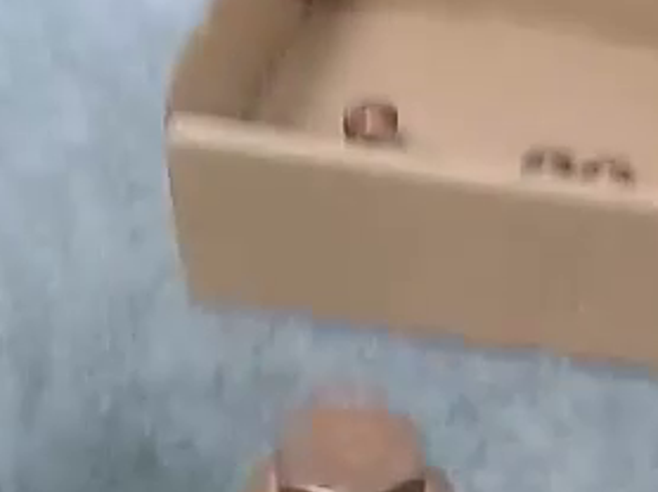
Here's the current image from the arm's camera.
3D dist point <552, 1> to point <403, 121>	9.0 centimeters.
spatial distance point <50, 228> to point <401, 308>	12.1 centimeters.
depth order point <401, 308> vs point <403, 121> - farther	Point <403, 121>.
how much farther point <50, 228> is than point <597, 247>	7.6 centimeters.
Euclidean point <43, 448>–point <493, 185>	14.1 centimeters.
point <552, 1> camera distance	44.0 centimeters.
